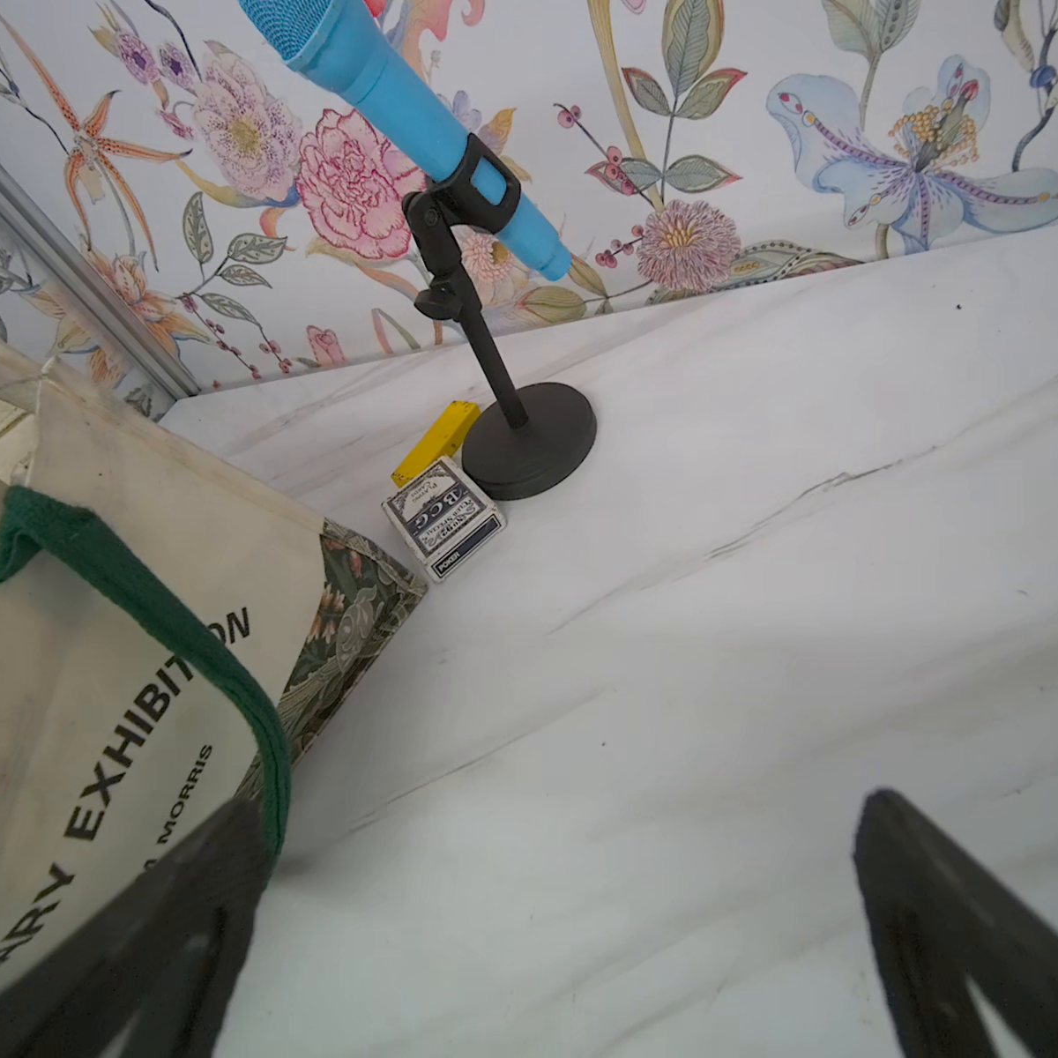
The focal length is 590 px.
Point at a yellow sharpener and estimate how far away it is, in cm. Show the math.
Position in the image: (443, 438)
Edge pixels: (402, 488), (473, 403)
Span in pixels = √((473 − 402)² + (488 − 403)²) = 111 px
True span ≈ 9.3 cm
Distance from the camera = focal length × true span ÷ span in pixels = 590 × 9.3 ÷ 111 = 49.4 cm
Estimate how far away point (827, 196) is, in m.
0.467
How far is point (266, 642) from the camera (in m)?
0.277
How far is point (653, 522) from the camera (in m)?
0.381
